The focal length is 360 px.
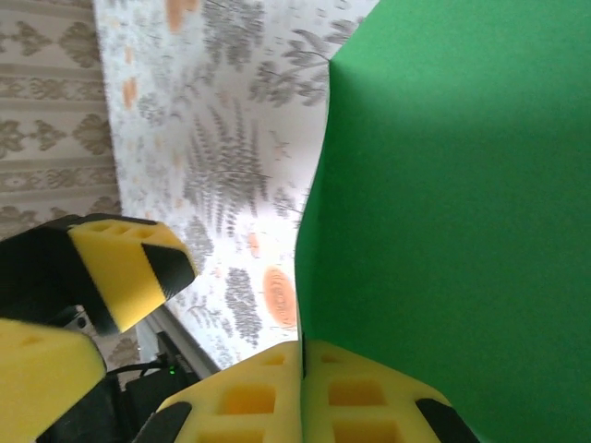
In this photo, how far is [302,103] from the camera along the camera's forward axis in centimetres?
17.9

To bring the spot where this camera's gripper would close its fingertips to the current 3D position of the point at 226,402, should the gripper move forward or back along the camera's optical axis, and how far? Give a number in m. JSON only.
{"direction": "back", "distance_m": 0.025}

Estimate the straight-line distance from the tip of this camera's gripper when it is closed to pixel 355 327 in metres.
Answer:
0.05

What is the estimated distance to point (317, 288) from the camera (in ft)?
0.47

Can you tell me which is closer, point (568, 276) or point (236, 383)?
point (236, 383)

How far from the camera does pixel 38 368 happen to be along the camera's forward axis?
92 mm

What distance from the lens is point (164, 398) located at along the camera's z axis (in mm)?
403

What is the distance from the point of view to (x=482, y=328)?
11.3cm

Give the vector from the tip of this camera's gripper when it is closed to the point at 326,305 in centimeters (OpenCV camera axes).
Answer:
(1.0, -0.2, 5.0)

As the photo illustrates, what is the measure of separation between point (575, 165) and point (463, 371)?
0.237 feet

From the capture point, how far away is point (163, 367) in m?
0.45

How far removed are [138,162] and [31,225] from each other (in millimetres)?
263

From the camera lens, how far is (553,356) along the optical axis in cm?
10.3

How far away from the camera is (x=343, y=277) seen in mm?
141

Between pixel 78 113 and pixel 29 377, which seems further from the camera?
pixel 78 113

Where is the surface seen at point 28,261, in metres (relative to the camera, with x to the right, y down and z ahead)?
(-0.125, 0.019, 0.165)

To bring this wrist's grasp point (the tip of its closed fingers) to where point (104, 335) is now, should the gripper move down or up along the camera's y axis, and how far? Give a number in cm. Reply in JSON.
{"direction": "down", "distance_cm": 2.2}

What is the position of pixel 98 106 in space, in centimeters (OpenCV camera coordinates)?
(-34.3, -19.7, 61.2)

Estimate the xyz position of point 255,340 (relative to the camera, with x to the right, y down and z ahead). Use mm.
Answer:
(-32, 88, 267)

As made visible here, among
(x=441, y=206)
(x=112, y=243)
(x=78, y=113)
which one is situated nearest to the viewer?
(x=441, y=206)

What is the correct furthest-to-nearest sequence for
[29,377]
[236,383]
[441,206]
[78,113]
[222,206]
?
1. [78,113]
2. [222,206]
3. [441,206]
4. [29,377]
5. [236,383]

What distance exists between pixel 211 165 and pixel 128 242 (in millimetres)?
136

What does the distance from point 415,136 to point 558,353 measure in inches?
3.07

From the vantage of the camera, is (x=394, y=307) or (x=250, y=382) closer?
(x=250, y=382)

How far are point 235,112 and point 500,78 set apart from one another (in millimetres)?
169

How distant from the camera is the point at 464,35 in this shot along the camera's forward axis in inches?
4.26

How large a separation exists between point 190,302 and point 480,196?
1.114ft
